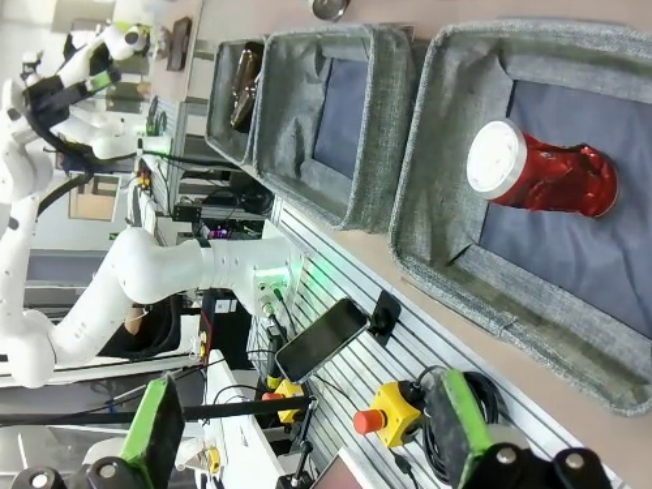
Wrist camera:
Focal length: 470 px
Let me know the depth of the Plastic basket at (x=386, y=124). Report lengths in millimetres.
approximately 469 millimetres

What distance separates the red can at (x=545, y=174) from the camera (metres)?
approximately 0.279 metres

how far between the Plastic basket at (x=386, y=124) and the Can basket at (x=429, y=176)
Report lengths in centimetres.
approximately 7.5 centimetres

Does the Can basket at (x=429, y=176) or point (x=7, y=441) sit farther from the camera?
point (x=7, y=441)

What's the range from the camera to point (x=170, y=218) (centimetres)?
approximately 263.1 centimetres

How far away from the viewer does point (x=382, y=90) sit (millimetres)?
approximately 454 millimetres

